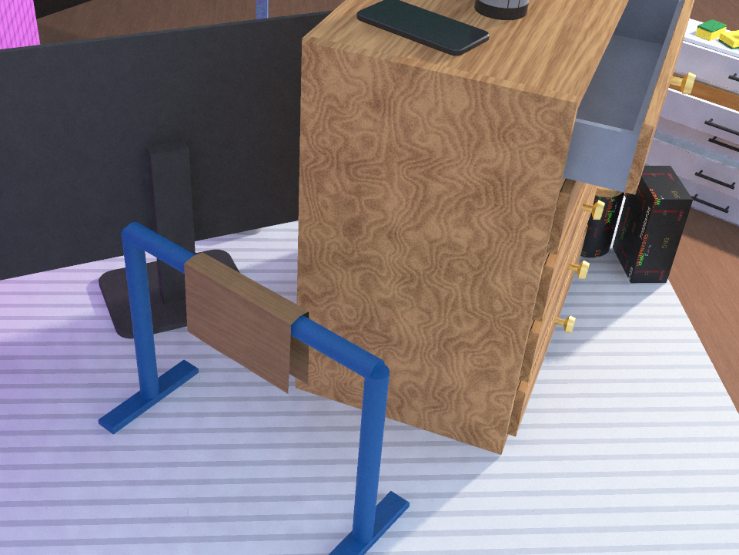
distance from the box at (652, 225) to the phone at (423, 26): 0.65 m
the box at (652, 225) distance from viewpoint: 1.56 m
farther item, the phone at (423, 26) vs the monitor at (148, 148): The monitor
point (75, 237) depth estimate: 1.39 m
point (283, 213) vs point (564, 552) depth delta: 0.34 m
